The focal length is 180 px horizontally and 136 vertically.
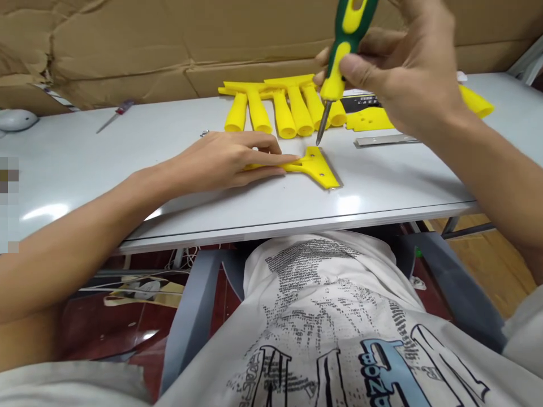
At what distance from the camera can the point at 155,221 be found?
25.6 centimetres

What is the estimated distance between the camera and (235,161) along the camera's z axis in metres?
0.190

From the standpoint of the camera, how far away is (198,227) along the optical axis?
24.7cm

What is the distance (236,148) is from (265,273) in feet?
1.188

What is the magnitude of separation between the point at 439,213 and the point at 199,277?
1.455 ft

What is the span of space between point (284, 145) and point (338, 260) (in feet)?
0.972

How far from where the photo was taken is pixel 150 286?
2.925ft

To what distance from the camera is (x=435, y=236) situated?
1.141ft

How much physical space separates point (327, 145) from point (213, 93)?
11.65 inches

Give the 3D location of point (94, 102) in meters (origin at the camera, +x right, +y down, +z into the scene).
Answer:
(-0.350, -0.274, 0.436)

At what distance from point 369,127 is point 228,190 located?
0.828ft

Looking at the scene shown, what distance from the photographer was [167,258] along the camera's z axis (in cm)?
113.3

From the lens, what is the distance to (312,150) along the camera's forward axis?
0.256 m

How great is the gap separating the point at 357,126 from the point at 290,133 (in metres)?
0.109

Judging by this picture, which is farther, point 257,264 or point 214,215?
point 257,264

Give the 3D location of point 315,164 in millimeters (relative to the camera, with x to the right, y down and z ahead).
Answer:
(62, -72, 240)

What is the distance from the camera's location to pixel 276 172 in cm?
23.5

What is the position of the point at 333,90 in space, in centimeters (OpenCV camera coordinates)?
(6.1, -14.7, 16.5)

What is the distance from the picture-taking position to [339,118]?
26.9 cm
